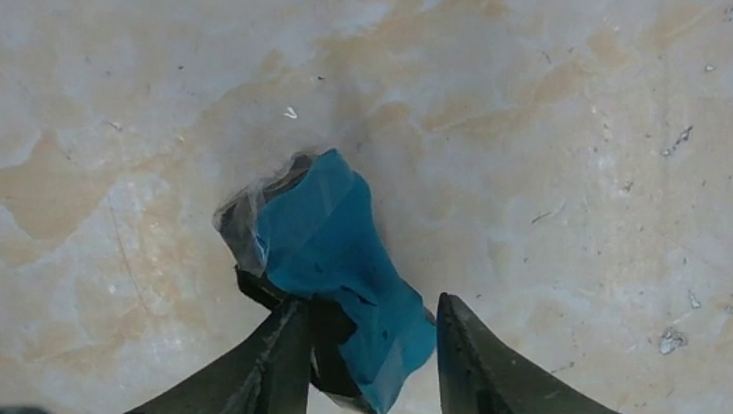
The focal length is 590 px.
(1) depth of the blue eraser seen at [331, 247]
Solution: About 13.1 cm from the camera.
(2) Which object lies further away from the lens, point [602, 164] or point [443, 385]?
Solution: I'd go with point [602, 164].
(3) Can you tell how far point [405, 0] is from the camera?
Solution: 16.6 cm or so.
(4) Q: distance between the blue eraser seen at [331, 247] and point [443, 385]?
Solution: Somewhere around 4.0 cm.
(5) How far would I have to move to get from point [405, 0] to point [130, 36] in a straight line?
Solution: Roughly 7.8 cm.
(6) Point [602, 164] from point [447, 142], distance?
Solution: Best guess: 4.6 cm.
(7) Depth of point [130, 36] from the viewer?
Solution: 16.9 cm or so.
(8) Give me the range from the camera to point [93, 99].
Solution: Somewhere near 17.3 cm.
